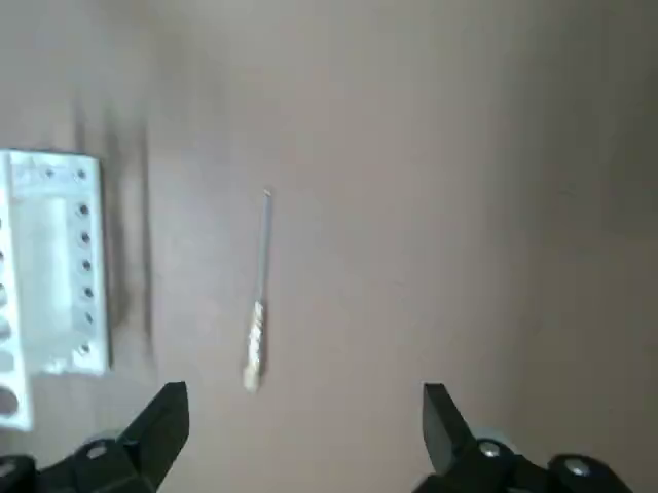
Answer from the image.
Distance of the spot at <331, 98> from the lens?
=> 0.331 m.
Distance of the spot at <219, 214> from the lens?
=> 0.365 m.
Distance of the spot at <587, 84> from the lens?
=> 0.302 m.
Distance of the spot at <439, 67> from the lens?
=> 0.315 m.
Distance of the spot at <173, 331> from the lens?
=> 0.397 m.
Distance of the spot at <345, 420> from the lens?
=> 0.389 m.
